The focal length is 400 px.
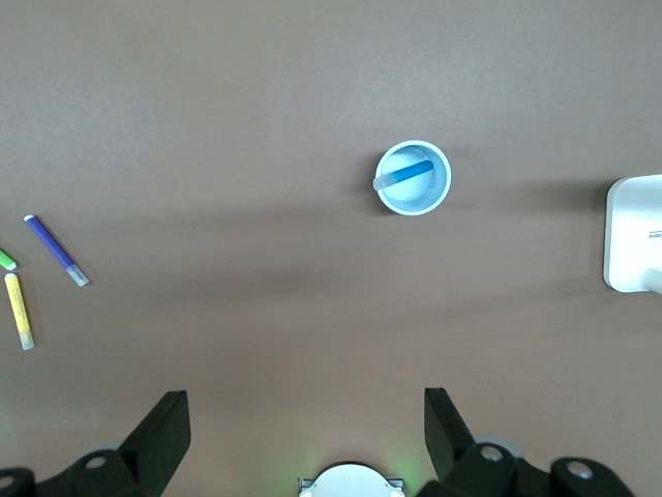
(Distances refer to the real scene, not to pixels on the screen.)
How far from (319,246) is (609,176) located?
42.6 centimetres

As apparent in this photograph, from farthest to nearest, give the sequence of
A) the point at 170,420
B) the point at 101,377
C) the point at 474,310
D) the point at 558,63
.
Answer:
the point at 101,377 → the point at 474,310 → the point at 558,63 → the point at 170,420

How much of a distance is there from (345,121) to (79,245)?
1.505 feet

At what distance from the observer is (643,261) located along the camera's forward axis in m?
0.57

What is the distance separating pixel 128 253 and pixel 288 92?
1.146 feet

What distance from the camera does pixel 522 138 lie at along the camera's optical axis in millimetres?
553

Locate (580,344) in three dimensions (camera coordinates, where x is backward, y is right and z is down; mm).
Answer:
(-626, 390, 148)

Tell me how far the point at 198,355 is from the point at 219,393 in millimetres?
79

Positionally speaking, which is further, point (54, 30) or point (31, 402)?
point (31, 402)

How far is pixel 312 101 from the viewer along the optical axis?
21.87 inches

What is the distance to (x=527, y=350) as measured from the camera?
2.077 ft

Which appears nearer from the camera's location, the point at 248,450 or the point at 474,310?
the point at 474,310

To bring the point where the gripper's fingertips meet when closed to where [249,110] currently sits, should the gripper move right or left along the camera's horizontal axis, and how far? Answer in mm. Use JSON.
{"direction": "left", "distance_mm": 107}

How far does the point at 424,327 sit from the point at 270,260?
0.866ft

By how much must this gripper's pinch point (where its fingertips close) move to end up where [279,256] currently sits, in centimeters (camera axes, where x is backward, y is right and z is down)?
(-45.2, -7.2, -5.0)

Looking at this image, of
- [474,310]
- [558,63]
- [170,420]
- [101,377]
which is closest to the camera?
[170,420]

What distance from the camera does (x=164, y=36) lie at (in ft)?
1.78

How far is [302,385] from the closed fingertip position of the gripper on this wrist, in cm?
53.6

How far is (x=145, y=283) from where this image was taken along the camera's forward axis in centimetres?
63.8

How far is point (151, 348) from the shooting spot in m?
0.67

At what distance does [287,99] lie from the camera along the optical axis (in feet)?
1.83

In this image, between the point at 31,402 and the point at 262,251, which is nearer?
the point at 262,251

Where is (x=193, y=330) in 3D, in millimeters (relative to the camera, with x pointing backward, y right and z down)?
(-656, -229, 132)

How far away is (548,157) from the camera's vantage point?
0.56 metres

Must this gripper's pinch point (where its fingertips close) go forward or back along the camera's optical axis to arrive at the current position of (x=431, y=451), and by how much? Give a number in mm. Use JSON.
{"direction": "back", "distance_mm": 25}

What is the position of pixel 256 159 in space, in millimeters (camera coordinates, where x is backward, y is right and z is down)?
(-580, -112, -131)

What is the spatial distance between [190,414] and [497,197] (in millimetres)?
620
